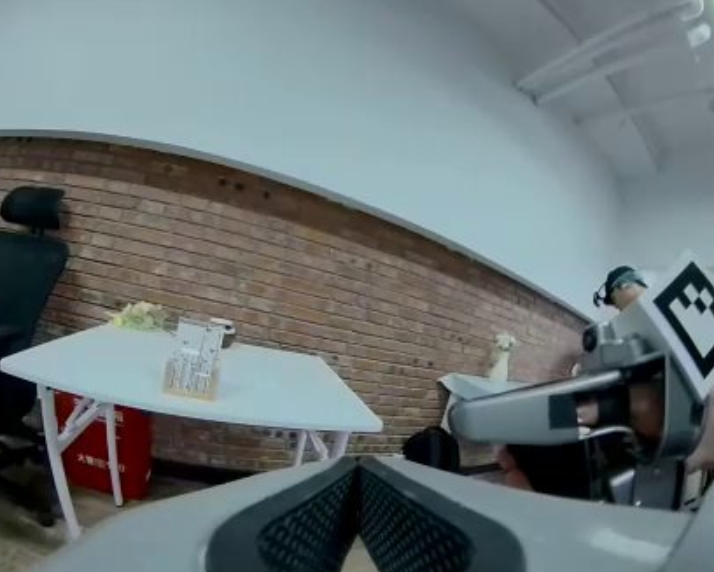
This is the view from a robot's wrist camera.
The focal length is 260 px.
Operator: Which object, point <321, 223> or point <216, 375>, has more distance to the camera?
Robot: Point <321, 223>
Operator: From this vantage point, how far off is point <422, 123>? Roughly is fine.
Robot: 1.2 m
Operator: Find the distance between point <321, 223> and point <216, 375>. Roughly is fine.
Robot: 0.9 m
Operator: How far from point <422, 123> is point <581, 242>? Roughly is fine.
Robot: 1.6 m
